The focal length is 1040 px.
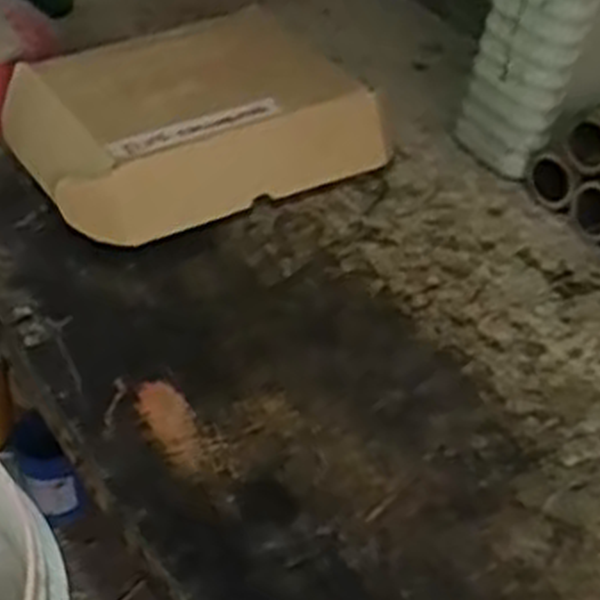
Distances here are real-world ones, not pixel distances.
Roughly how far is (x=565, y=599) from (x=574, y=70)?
0.489 meters

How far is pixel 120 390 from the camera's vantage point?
0.765m

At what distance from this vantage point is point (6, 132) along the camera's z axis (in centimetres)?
96.8

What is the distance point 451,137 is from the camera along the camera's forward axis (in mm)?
1084

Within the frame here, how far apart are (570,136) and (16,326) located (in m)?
0.516

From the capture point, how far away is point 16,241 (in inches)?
35.15

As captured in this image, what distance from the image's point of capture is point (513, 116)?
3.295 ft

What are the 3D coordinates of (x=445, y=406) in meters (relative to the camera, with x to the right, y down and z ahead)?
(0.107, 0.080, 0.787)

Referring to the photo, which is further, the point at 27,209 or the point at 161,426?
the point at 27,209

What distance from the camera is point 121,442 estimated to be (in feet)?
2.379

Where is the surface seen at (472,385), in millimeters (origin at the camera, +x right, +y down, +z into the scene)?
(130, 66, 809)

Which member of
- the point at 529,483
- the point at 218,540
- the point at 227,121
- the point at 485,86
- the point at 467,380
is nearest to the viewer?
the point at 218,540

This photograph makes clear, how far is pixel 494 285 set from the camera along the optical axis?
909mm

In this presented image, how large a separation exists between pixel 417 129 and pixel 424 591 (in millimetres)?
569

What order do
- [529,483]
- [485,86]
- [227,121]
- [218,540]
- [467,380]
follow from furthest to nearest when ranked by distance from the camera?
[485,86] → [227,121] → [467,380] → [529,483] → [218,540]

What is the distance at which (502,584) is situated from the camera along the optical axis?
66.5 centimetres

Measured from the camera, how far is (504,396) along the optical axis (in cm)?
80.3

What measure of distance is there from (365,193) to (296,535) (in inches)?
16.01

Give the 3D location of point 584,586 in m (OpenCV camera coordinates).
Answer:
(0.180, 0.183, 0.674)

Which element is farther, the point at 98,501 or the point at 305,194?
the point at 305,194

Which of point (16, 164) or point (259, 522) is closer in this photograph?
point (259, 522)

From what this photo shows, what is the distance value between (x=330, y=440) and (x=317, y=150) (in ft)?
0.993

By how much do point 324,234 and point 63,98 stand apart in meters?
0.267
